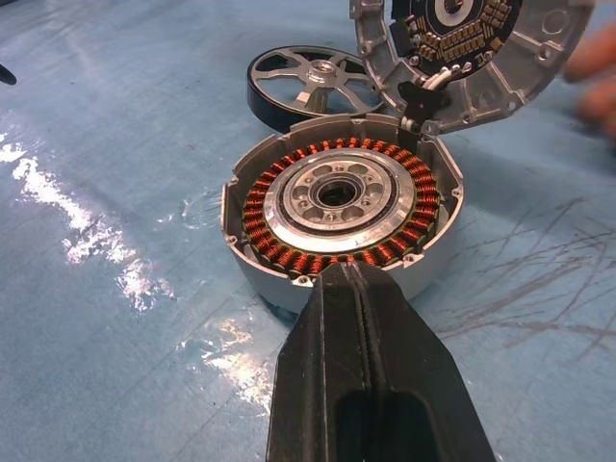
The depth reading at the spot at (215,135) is 25 cm.
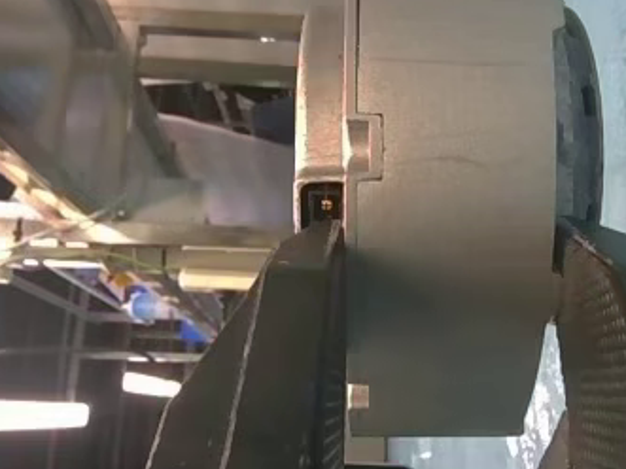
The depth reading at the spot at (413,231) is 9 cm.
